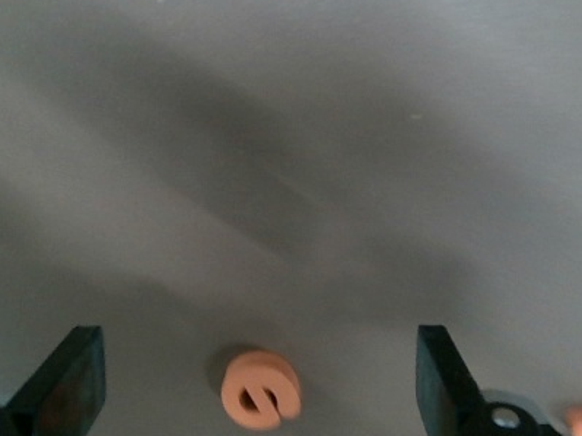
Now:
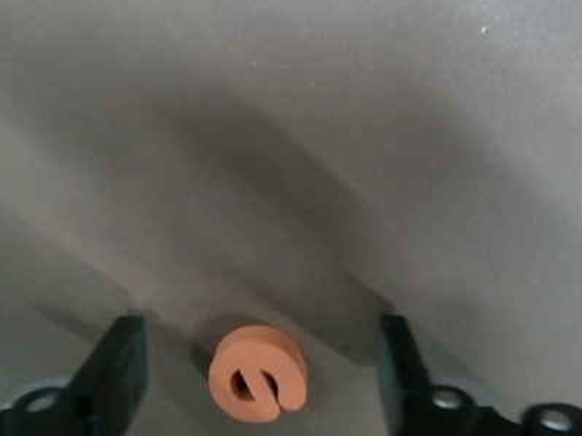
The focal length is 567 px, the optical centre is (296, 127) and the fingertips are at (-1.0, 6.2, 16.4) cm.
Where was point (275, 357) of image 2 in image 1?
[274, 376]
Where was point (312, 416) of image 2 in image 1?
[309, 422]
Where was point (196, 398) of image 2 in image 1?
[211, 410]
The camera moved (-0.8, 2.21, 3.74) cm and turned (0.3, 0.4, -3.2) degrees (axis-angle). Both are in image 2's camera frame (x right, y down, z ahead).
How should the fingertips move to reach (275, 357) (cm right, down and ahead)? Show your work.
Same point in image 1: (274, 376)
Lens distortion: small
Corrected for the turn = (274, 376) rotated by (-0.3, -0.4, 3.2) degrees = (256, 378)
Shift in y = 378 - 357 = 21 px
Pixels from centre = 378 - 127 = 251 px
Depth = (focal length * move down - pixels from centre * move ahead) / shift = (567 * 2.21 - 251 * 3.74) / 21 = (1253.07 - 938.74) / 21 = 314.33 / 21 = 15.0 cm
Right of the camera = (x - centre x) * depth / focal length = (275 - 296) * 15.0 / 567 = -0.6 cm
Down from the camera = (y - centre y) * depth / focal length = (357 - 127) * 15.0 / 567 = 6.1 cm
Offset = (right, down, depth) - fingertips = (-0.6, 6.1, 15.0) - (-1.0, 6.2, 16.4) = (0.4, -0.1, -1.4) cm
Between the fingers? yes
